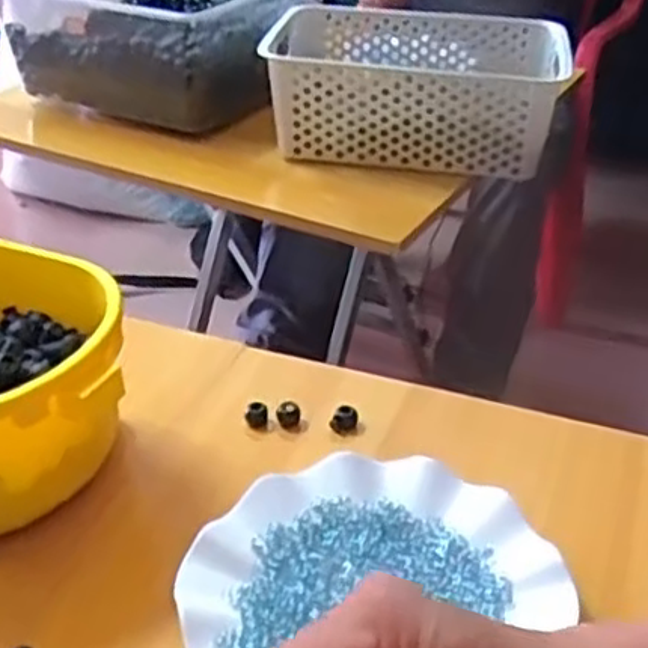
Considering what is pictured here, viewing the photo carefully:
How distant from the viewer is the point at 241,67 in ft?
3.195

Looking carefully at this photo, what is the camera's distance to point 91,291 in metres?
0.541

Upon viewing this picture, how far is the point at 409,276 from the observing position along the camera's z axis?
171.0 cm

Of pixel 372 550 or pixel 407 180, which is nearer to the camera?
pixel 372 550

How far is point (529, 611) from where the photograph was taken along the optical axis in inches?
17.32

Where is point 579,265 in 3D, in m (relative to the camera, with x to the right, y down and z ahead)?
(0.474, -0.108, 1.636)

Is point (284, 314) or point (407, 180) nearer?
point (407, 180)

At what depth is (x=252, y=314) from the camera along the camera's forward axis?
1.248m

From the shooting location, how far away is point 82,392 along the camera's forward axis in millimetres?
458

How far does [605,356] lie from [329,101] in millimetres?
888

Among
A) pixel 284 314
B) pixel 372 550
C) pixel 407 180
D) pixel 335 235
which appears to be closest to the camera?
pixel 372 550

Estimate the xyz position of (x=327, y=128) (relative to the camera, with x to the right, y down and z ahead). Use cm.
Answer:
(0.6, -19.9, 91.3)

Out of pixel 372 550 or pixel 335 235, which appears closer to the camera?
pixel 372 550

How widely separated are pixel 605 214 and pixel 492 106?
3.788ft

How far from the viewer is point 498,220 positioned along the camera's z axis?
4.161ft

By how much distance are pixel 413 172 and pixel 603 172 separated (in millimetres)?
1193

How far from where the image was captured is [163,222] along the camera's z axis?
72.90 inches

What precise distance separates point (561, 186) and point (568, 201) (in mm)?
65

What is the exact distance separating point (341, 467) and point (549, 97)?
50.5cm

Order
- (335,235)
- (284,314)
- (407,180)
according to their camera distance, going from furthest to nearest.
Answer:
(284,314) → (407,180) → (335,235)

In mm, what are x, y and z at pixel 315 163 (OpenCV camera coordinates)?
(-7, -168, 939)

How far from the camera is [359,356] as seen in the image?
1.558 metres

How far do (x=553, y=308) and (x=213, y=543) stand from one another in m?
1.231
